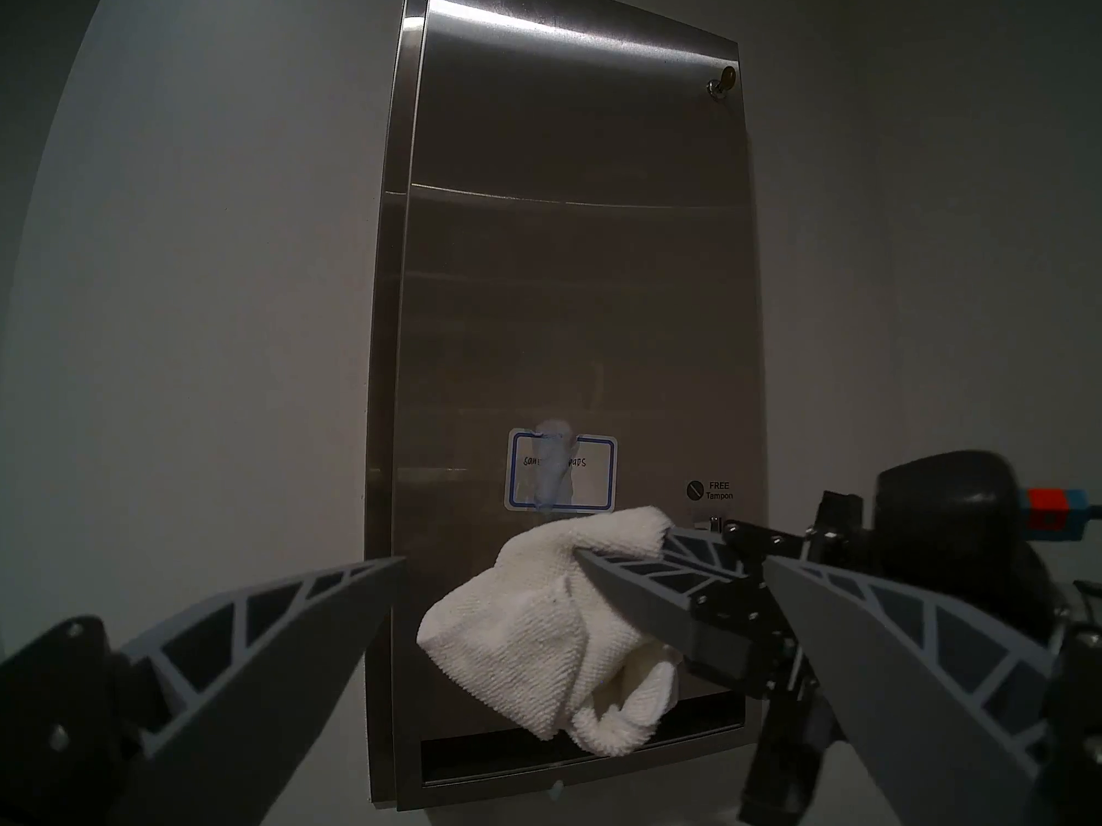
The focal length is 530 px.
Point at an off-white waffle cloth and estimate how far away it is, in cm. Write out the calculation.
Pixel: (538, 633)
Endpoints: (541, 524), (554, 736)
Size in pixels = √((554 - 541)² + (736 - 524)²) = 212 px
True size ≈ 9.0 cm
Distance from the camera = focal length × true size / size in pixels = 530 × 9.0 / 212 = 22.5 cm
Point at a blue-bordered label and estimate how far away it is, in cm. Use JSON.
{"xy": [597, 477], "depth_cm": 40.8}
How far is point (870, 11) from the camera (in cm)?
62.7
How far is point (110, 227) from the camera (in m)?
0.353
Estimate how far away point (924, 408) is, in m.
0.602
